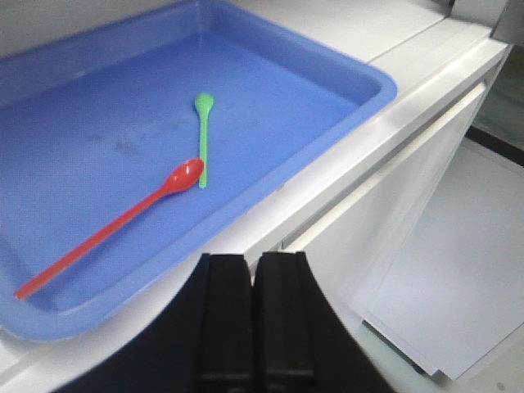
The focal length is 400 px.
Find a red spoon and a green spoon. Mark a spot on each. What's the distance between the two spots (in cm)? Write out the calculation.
Red spoon: at (184, 176), depth ≈ 28.4 cm
Green spoon: at (205, 101), depth ≈ 35.5 cm
Offset in the image plane ≈ 6.6 cm
Depth offset = 35.5 - 28.4 = 7.1 cm
Total distance = √(offset in the image plane² + depth offset²) = √(6.6² + 7.1²) = 9.7 cm
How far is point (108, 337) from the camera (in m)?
0.222
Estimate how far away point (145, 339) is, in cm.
7.8
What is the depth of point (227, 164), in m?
0.311
